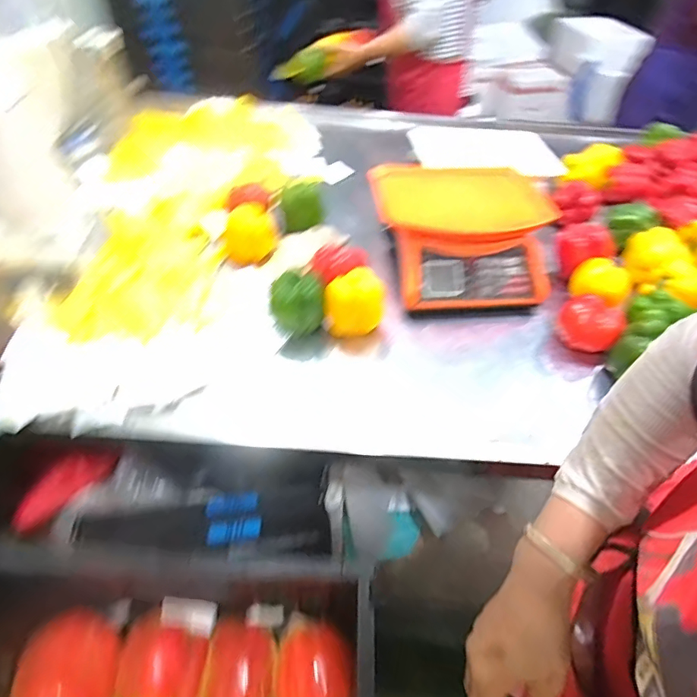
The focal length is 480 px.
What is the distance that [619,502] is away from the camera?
0.342 m

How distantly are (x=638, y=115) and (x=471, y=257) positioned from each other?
134.8cm

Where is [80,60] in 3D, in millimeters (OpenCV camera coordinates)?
(-561, -602, 1005)

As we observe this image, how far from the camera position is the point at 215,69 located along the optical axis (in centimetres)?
150.6

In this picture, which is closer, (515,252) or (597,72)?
(515,252)

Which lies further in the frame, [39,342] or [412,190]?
[412,190]

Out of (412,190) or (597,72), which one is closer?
(412,190)

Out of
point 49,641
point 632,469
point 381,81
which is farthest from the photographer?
point 381,81

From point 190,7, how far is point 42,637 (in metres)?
1.538

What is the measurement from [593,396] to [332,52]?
1.174 metres

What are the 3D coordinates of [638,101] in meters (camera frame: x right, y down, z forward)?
(0.967, -0.825, 1.606)

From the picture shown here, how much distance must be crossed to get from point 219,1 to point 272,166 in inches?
28.16

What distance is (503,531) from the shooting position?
1028 mm

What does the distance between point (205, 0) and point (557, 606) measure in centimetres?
166.9

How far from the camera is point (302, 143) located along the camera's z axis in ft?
3.958

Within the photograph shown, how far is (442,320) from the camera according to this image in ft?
2.527

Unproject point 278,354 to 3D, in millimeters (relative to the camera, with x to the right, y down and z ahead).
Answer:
(-109, 10, 746)

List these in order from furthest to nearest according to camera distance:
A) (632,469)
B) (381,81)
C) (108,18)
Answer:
(381,81)
(108,18)
(632,469)

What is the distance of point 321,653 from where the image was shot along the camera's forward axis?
1.755 feet

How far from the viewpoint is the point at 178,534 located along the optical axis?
767 mm

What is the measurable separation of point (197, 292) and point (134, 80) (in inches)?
30.03

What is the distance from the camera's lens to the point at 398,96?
1516 mm

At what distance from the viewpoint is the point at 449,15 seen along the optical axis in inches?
51.54
